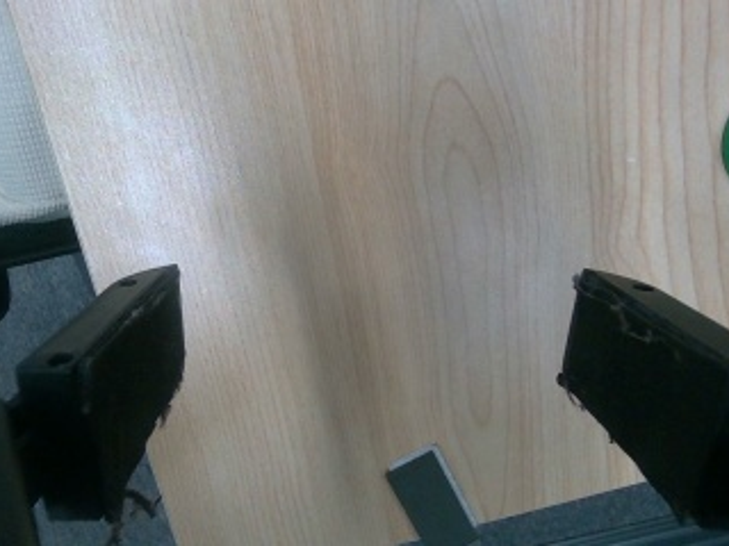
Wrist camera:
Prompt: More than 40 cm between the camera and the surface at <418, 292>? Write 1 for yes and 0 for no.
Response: 0

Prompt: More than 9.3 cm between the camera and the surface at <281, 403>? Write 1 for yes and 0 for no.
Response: 1

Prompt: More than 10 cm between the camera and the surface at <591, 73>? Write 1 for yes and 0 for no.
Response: 1

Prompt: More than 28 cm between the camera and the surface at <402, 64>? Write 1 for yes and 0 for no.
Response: 0

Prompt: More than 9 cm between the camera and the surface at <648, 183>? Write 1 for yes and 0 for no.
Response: 1

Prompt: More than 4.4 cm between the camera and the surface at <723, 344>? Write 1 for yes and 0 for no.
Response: 1

